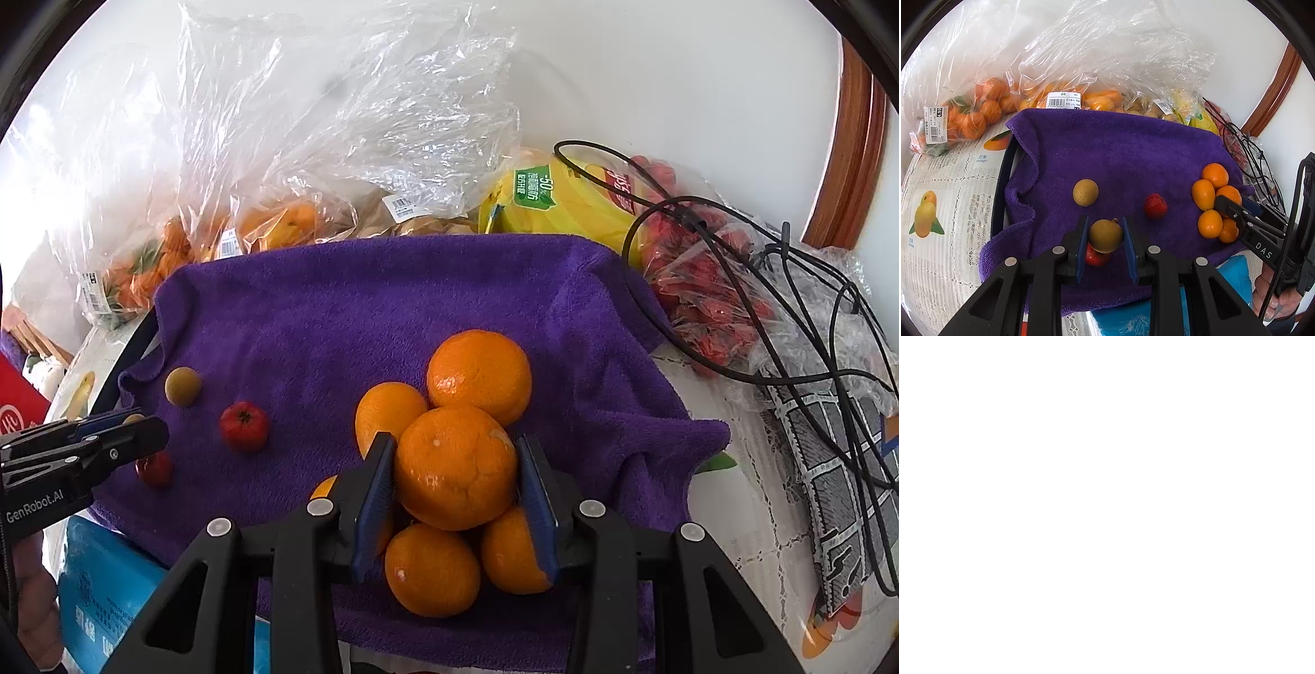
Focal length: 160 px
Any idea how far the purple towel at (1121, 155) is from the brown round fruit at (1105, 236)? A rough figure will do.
123 millimetres.

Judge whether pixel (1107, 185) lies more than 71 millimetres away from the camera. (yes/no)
Yes.

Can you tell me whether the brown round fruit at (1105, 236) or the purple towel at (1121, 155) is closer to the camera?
The brown round fruit.

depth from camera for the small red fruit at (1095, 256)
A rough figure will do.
114 millimetres.

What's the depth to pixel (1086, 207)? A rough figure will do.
154 millimetres.

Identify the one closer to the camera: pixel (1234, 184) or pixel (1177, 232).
Pixel (1177, 232).

